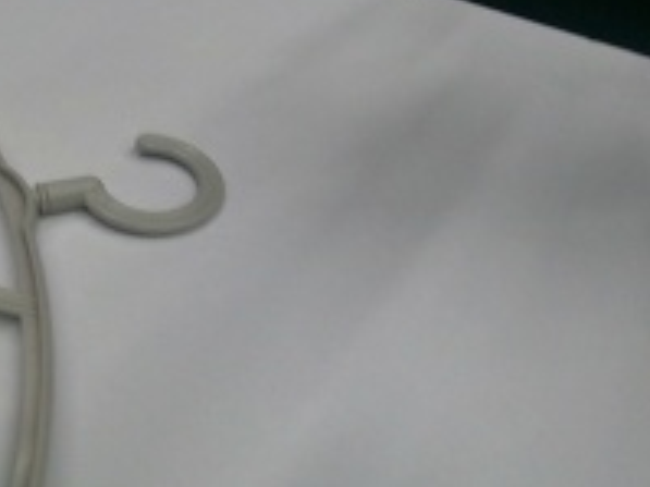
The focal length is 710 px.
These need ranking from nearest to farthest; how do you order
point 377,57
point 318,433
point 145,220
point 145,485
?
point 145,485 → point 318,433 → point 145,220 → point 377,57

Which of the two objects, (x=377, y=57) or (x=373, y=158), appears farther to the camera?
(x=377, y=57)

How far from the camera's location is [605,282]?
12.76 inches

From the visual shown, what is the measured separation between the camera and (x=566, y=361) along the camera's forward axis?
0.29 m

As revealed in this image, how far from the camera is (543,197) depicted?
36.4 centimetres

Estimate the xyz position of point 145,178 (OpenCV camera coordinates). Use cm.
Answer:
(-8.4, -3.0, 32.2)

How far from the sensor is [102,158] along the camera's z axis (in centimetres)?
32.7

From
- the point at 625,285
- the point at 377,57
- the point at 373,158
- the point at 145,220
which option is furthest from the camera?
the point at 377,57

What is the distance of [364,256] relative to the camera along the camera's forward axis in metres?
0.31

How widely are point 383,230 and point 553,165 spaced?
11.8cm

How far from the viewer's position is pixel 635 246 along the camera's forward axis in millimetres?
347

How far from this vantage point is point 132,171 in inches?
12.76

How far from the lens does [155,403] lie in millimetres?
238

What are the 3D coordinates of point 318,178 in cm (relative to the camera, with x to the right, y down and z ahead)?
(-0.4, -3.1, 34.4)

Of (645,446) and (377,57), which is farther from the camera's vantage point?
(377,57)

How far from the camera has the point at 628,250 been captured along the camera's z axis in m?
0.34

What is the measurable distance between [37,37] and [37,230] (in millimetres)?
164

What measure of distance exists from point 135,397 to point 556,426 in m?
0.15

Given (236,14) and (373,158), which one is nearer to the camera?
(373,158)

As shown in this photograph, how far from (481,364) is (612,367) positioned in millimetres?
54

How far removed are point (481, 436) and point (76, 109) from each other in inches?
9.70

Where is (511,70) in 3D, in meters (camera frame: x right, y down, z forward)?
(0.115, -0.109, 0.457)

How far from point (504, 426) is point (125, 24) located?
31.7 centimetres
